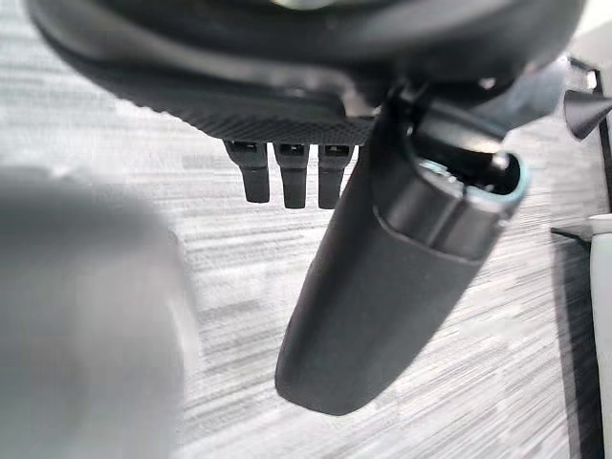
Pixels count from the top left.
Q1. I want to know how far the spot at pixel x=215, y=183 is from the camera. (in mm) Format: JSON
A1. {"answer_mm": 596}

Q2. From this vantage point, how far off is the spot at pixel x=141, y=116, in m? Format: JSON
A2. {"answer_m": 0.545}

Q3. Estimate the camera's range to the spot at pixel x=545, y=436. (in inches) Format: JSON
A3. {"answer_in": 42.9}

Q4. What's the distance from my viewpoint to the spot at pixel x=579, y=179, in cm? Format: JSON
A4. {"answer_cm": 136.6}

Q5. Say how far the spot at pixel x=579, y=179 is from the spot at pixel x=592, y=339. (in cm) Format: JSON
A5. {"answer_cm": 75.8}

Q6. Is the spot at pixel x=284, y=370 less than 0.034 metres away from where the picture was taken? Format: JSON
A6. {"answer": false}

